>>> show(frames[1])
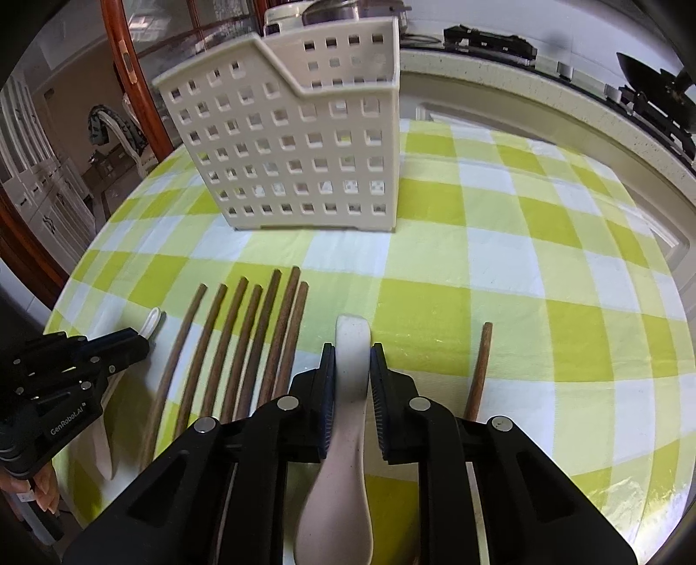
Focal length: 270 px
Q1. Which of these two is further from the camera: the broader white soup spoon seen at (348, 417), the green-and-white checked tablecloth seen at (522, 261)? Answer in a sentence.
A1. I think the green-and-white checked tablecloth.

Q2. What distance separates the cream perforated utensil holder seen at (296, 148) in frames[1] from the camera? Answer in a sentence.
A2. That's 14.1 centimetres.

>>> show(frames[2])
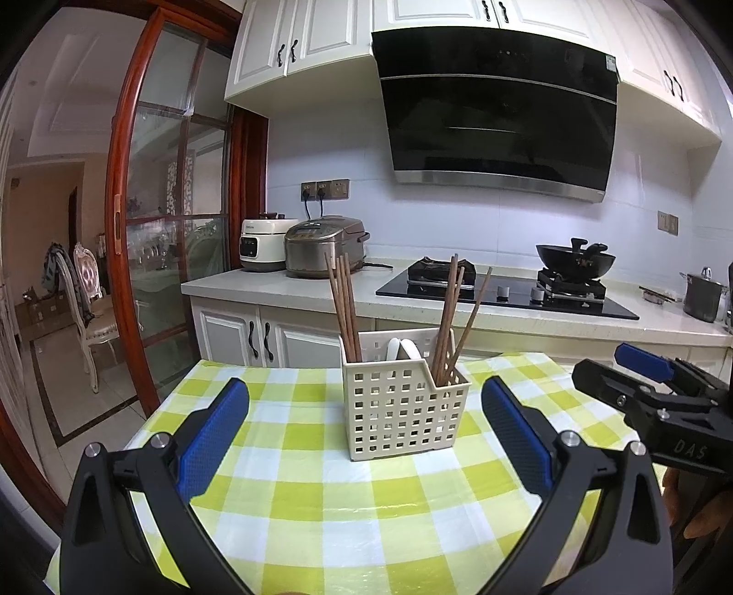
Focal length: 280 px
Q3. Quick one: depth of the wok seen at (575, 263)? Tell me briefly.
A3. About 66.6 centimetres from the camera.

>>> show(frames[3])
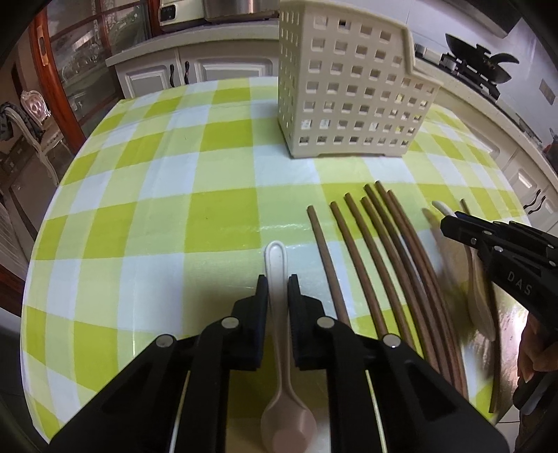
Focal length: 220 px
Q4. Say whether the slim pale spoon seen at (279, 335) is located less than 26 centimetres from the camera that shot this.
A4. Yes.

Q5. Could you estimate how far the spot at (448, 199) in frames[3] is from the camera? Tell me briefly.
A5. Approximately 18.8 centimetres.

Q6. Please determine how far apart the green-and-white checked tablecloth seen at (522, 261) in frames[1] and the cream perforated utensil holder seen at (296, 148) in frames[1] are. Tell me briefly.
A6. Looks like 16.9 centimetres.

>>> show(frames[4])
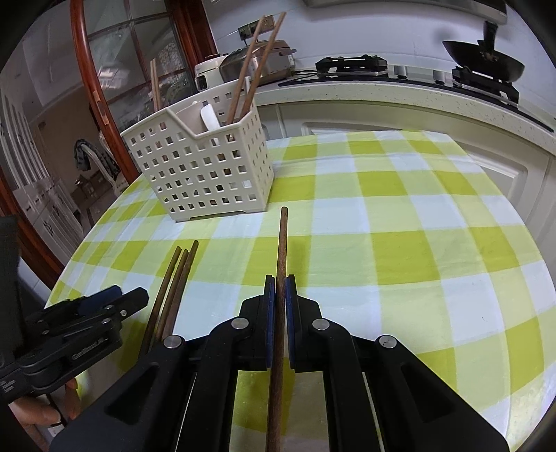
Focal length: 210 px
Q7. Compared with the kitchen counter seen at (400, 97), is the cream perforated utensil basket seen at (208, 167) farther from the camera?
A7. No.

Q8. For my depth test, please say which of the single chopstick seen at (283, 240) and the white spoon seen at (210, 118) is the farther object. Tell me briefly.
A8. The white spoon, I'd say.

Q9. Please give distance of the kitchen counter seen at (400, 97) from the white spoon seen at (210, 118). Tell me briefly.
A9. Best guess: 36.1 centimetres.

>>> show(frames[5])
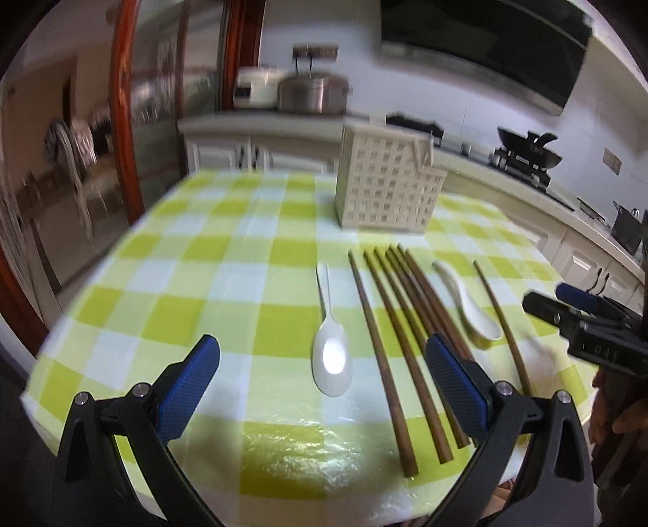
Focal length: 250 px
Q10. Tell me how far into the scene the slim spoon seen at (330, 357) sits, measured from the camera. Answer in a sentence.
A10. Its depth is about 18.0 centimetres.

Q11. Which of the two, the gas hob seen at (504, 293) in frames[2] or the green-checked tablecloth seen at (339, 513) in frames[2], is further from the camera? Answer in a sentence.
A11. The gas hob is further.

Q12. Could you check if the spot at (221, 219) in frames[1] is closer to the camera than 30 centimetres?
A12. Yes.

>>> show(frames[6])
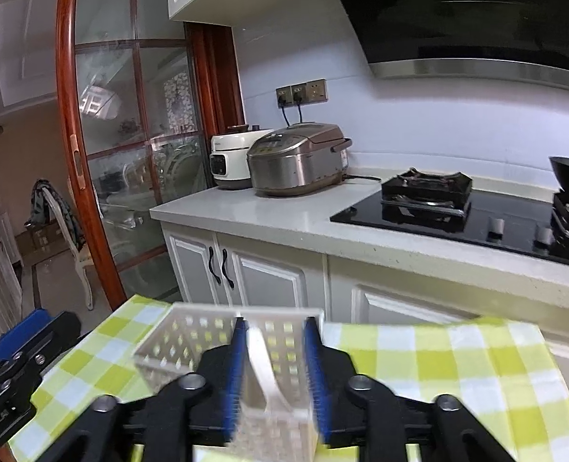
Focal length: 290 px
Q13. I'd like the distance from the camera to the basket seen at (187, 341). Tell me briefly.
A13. Depth: 26.7 centimetres.

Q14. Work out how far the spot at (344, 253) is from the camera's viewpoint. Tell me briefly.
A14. About 52.9 centimetres.

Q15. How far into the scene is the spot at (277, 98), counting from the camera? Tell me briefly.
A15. Somewhere near 121.9 centimetres.

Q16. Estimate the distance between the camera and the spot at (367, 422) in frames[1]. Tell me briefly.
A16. 11.9 centimetres from the camera.

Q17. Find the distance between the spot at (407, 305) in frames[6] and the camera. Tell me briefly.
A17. 50.5 centimetres.

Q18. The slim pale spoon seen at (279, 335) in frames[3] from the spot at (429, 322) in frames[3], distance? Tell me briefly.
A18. Around 11.2 centimetres.

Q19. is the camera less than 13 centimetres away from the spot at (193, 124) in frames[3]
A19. No.

